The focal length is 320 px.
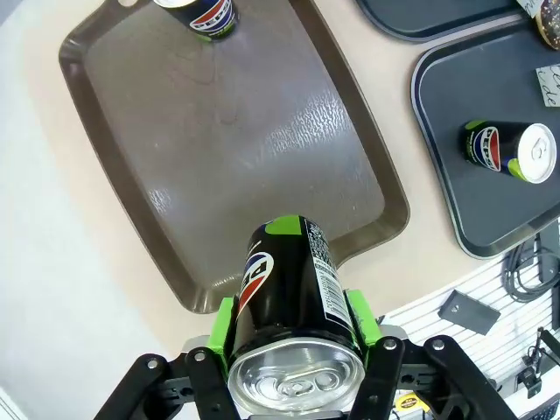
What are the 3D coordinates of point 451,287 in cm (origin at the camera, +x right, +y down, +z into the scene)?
(31.7, 11.8, 54.4)

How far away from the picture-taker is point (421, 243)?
0.36m

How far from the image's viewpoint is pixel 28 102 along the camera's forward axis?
1.023 feet

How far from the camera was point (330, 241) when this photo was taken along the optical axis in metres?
0.36

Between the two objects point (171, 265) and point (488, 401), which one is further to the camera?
point (171, 265)

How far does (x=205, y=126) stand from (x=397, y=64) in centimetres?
21.9

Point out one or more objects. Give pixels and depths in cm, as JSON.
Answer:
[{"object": "drink can", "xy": [289, 297], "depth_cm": 11.3}]

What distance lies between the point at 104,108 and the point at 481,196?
1.533ft

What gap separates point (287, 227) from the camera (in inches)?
6.40

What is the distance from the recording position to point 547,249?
1.672ft

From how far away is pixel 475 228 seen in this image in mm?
349

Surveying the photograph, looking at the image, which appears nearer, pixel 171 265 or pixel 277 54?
pixel 277 54

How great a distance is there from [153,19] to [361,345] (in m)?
0.37

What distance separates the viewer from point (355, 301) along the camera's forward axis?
0.12m

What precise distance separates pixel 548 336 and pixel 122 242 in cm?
79.8

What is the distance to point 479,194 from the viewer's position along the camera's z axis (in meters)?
0.34

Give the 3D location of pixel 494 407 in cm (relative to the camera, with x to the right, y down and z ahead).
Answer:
(5.5, 4.8, 6.0)

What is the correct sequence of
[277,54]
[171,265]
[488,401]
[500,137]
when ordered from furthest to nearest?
[171,265]
[277,54]
[500,137]
[488,401]
